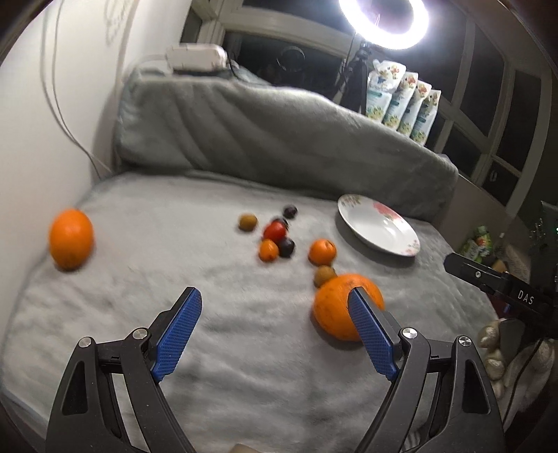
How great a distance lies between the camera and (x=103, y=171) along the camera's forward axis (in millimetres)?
306

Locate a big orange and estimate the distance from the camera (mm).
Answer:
(340, 307), 182 mm

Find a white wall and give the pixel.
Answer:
(42, 146)

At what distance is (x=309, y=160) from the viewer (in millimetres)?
383

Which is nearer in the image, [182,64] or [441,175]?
[182,64]

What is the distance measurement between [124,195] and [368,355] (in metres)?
0.42

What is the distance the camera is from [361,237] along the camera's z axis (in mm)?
322

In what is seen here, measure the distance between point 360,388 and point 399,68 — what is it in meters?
0.72

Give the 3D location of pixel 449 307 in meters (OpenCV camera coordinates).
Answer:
(0.298, 0.130, 0.258)

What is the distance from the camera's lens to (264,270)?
25.6 cm

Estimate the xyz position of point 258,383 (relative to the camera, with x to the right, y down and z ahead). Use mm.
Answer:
(-14, 126, 146)

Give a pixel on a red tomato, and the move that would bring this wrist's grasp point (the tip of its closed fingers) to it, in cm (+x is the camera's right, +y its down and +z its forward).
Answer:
(274,229), offset (-0.1, -3.7, 15.6)

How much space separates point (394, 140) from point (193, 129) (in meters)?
0.41

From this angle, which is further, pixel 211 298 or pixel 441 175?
pixel 441 175

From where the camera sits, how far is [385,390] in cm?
15.0

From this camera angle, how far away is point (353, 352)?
0.18 meters

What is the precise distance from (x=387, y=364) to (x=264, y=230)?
24.3 centimetres

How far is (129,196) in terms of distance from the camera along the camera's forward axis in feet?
0.97

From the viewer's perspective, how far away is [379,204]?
43.7cm

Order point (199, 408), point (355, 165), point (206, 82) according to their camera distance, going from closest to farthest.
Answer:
1. point (199, 408)
2. point (206, 82)
3. point (355, 165)

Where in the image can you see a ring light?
(383, 21)
